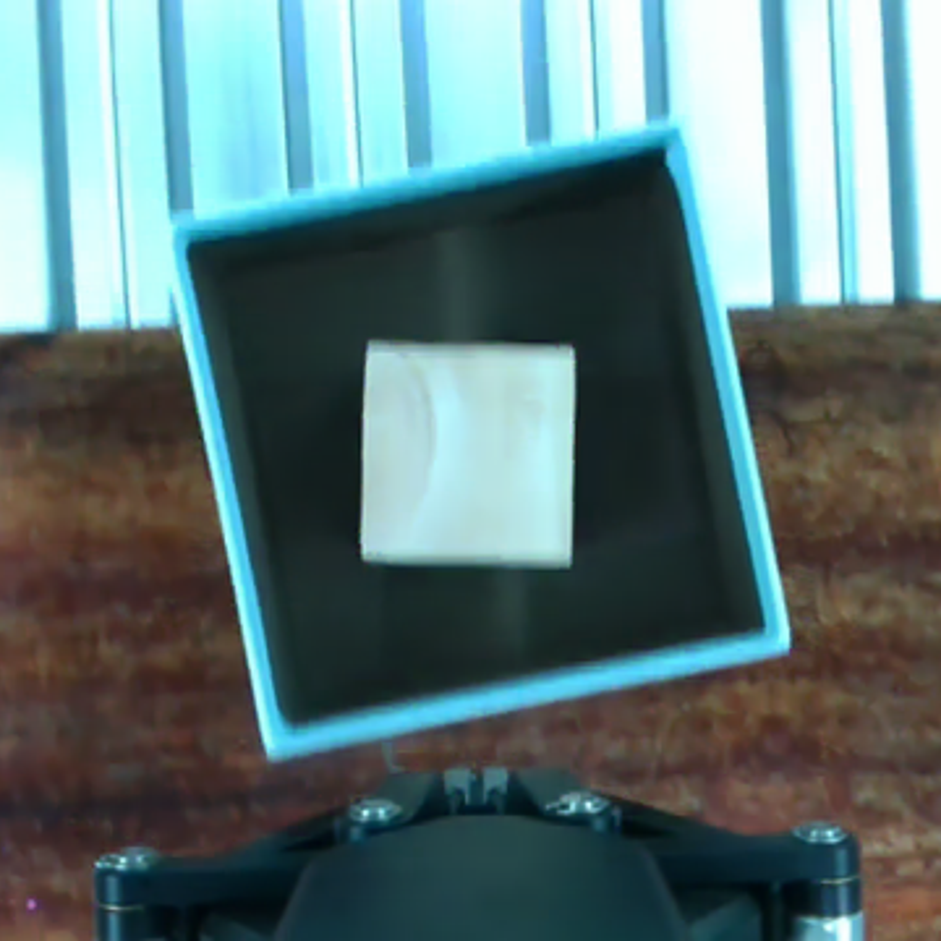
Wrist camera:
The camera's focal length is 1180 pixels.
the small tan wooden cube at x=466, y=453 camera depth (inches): 13
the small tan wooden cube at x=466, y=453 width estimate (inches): 2
